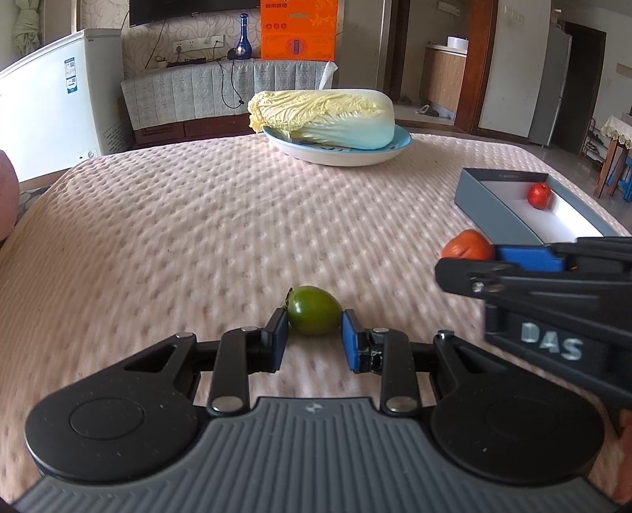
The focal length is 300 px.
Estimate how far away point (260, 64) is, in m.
1.333
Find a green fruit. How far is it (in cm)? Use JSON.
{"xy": [315, 312], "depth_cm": 14.7}
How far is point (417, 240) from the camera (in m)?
0.242
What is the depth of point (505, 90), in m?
2.040
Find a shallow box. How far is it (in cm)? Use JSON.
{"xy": [492, 196], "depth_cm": 23.5}
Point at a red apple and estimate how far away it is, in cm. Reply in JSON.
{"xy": [538, 196], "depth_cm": 29.1}
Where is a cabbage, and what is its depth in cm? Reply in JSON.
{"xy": [352, 118], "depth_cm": 34.0}
